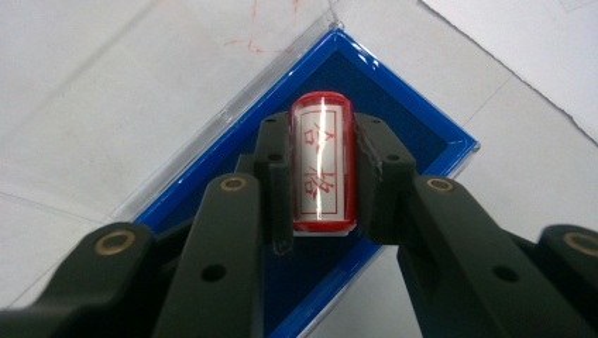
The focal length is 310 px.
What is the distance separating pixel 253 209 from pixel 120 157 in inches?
4.62

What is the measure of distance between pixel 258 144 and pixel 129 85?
110 mm

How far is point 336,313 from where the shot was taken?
5.33 inches

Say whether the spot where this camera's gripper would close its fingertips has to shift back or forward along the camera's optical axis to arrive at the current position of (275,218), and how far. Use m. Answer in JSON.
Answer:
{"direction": "back", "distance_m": 0.020}

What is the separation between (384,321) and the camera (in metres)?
0.133

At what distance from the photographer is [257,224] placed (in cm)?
6.7

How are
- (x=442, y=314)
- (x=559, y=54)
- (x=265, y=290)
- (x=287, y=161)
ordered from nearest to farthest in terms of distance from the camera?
(x=442, y=314), (x=287, y=161), (x=265, y=290), (x=559, y=54)

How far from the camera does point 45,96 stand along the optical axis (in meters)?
0.164

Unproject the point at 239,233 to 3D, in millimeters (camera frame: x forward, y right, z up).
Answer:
(63, -12, -13)

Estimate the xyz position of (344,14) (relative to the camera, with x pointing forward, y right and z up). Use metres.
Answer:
(0.161, 0.024, 0.082)

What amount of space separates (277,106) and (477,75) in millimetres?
100

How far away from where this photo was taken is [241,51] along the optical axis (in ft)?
0.529

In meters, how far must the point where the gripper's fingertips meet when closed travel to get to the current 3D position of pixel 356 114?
0.024

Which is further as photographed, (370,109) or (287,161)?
(370,109)

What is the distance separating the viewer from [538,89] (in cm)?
14.6

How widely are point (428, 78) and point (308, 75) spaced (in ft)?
0.200

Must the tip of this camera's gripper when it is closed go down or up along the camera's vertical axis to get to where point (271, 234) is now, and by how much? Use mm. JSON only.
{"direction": "down", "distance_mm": 24}

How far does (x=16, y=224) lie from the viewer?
0.152m

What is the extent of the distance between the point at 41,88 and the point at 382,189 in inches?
7.44

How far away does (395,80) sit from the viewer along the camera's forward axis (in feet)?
0.442

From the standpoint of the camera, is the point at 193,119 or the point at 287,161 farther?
the point at 193,119

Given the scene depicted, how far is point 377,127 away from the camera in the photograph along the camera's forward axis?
104 millimetres

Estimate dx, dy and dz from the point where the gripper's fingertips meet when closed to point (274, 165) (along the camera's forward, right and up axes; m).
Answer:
(-0.024, -0.011, -0.004)

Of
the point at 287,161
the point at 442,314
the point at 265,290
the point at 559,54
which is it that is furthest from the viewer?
the point at 559,54

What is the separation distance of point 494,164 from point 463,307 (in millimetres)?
111

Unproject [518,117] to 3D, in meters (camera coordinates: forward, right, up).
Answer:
(0.145, 0.105, 0.025)

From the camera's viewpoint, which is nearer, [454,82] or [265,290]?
[265,290]
